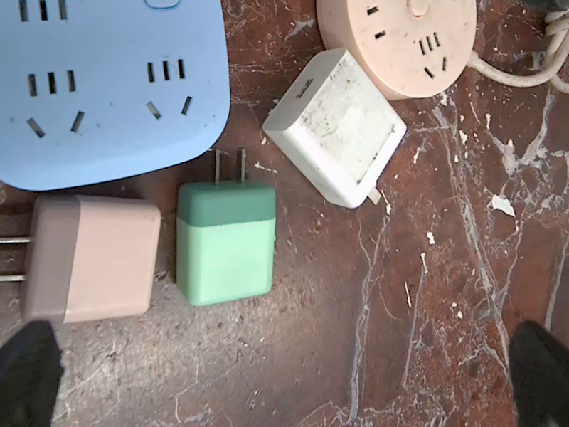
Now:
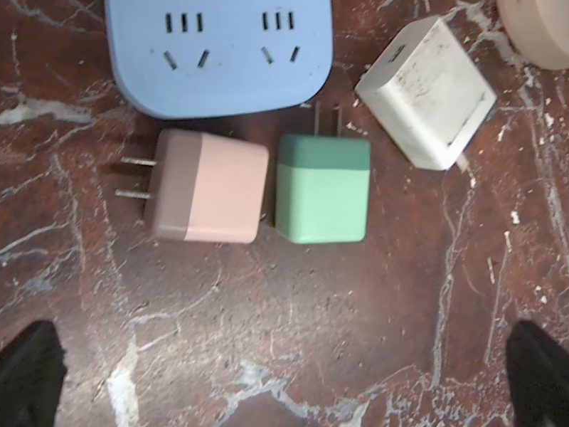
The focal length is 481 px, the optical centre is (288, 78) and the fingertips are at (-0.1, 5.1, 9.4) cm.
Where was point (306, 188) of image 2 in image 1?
[205, 246]
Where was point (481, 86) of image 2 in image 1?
[391, 118]
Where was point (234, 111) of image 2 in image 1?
[117, 175]
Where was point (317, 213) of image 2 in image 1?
[217, 271]
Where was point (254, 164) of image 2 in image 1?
[144, 229]
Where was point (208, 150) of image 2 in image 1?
[87, 224]
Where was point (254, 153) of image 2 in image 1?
[144, 217]
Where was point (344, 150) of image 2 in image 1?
[245, 202]
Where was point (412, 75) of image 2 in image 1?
[318, 115]
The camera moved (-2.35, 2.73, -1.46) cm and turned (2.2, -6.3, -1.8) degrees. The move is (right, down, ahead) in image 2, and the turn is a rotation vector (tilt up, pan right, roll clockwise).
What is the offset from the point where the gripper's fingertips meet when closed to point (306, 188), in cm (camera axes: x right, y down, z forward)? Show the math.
In image 1: (205, 246)
Lens distortion: small
Without the rotation = (205, 246) rotated by (-2.2, 6.3, 1.8) degrees = (252, 263)
Parallax in y = 263 - 188 = 75 px
Pixels from centre = 263 - 78 = 185 px
Depth = (focal length × move down - pixels from centre × move ahead) / parallax = (481 × 2.73 - 185 × (-1.46)) / 75 = (1313.13 - (-270.1)) / 75 = 1583.23 / 75 = 21.1 cm
Right of the camera ≈ 0.8 cm
Down from the camera ≈ 4.5 cm
From the fingertips = (right, down, depth) - fingertips = (0.8, 4.5, 21.1) - (-0.1, 5.1, 9.4) = (0.9, -0.6, 11.7) cm
Would closing now pinch that exact spot? no
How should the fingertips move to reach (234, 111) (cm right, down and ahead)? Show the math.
In image 1: (117, 175)
Lens distortion: small
Without the rotation = (117, 175) rotated by (-2.2, 6.3, 1.8) degrees = (170, 186)
Parallax in y = 186 - 111 = 75 px
Pixels from centre = 186 - 78 = 108 px
Depth = (focal length × move down - pixels from centre × move ahead) / parallax = (481 × 2.73 - 108 × (-1.46)) / 75 = (1313.13 - (-157.68)) / 75 = 1470.81 / 75 = 19.6 cm
Right of the camera = (x - centre x) × depth / focal length = (234 - 288) × 19.6 / 481 = -2.2 cm
Down from the camera = (y - centre y) × depth / focal length = (111 - 78) × 19.6 / 481 = 1.3 cm
From the fingertips = (right, down, depth) - fingertips = (-2.2, 1.3, 19.6) - (-0.1, 5.1, 9.4) = (-2.1, -3.8, 10.2) cm
Would closing now pinch that exact spot? no
